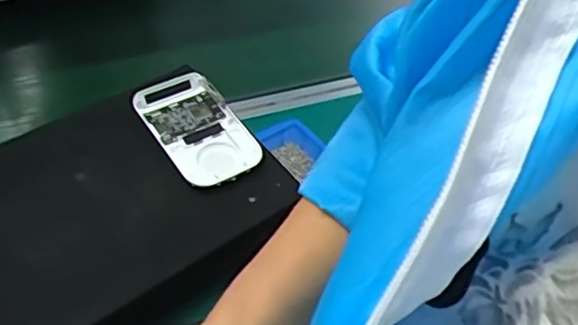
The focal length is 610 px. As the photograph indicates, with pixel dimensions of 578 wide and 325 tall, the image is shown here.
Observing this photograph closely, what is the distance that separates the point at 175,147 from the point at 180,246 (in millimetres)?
147

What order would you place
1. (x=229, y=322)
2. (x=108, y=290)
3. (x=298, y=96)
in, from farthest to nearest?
(x=298, y=96)
(x=108, y=290)
(x=229, y=322)

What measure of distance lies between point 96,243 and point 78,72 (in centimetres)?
62.1

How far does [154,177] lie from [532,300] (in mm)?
620

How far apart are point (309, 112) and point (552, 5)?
0.871m

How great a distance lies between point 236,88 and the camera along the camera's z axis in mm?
1310

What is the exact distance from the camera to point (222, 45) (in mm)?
1212

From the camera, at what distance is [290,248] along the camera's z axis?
1.221 ft

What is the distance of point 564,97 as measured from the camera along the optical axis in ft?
0.487

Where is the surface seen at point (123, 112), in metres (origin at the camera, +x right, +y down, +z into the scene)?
(-0.222, -0.067, 0.820)

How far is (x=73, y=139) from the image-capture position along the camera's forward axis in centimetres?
80.3

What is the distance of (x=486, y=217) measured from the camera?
152 millimetres

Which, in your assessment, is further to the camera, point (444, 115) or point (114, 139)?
point (114, 139)

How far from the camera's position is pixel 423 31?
25.4cm

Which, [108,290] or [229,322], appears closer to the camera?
[229,322]

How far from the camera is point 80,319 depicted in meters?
0.636

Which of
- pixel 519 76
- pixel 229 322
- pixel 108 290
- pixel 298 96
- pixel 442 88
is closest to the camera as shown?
pixel 519 76

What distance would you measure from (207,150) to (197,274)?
0.166m

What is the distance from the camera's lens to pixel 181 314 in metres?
0.700

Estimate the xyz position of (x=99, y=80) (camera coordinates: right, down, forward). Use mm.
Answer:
(-370, -161, 1200)

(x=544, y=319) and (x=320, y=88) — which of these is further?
(x=320, y=88)

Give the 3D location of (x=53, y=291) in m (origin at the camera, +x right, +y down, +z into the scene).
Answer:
(-0.250, 0.137, 0.651)

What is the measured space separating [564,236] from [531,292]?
1.8 centimetres
